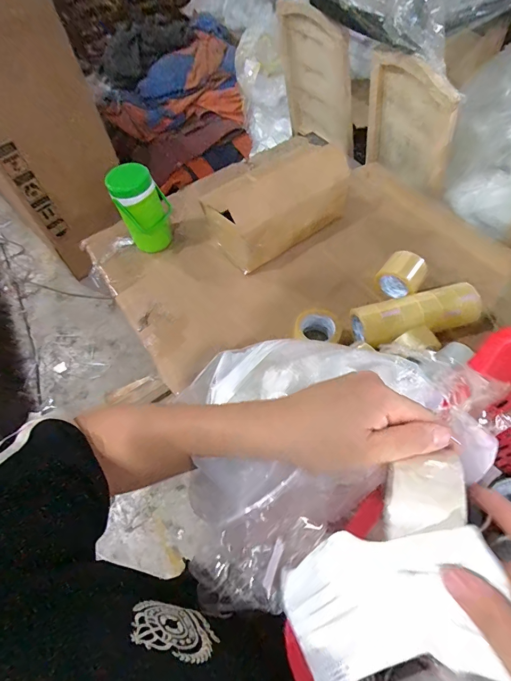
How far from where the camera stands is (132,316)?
3.274 ft

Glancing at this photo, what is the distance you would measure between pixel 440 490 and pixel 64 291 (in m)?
2.056

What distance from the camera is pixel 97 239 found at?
3.871 feet

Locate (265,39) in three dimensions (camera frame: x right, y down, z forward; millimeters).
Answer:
(62, -1789, 2162)

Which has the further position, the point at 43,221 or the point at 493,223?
the point at 43,221

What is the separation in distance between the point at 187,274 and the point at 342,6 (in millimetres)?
1008

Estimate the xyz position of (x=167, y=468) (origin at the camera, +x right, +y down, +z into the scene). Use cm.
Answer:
(-8.5, 12.4, 35.1)

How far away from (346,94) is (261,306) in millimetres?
1039

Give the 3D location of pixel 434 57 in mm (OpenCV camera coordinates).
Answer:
(489, -773, 992)

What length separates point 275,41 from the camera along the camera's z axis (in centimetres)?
215.1

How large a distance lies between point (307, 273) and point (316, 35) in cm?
104.4

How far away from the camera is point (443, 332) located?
2.696 feet

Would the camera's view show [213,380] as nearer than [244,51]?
Yes

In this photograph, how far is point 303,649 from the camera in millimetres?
281

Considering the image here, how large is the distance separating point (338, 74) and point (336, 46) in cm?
8.7

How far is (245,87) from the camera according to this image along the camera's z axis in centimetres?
208.1

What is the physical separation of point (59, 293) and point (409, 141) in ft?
5.838

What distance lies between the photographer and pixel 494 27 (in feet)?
4.079

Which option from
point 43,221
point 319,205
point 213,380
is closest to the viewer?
point 213,380

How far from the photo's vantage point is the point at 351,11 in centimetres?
113.1

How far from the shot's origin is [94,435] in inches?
13.91

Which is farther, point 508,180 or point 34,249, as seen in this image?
point 34,249

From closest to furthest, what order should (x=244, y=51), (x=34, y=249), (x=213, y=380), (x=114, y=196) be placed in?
1. (x=213, y=380)
2. (x=114, y=196)
3. (x=34, y=249)
4. (x=244, y=51)
